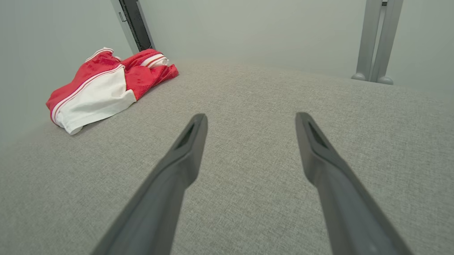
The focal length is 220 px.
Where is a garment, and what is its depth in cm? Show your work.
Pixel: (100, 89)
Opposite edges: (50, 119), (156, 50)
Size in pixels = √((156 - 50)² + (119 - 50)²) = 126 px
Real size ≈ 22.6 cm
Depth = focal length × real size / size in pixels = 220 × 22.6 / 126 = 39.5 cm
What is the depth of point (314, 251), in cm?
15.8
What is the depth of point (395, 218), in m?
0.167
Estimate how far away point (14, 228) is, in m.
0.226
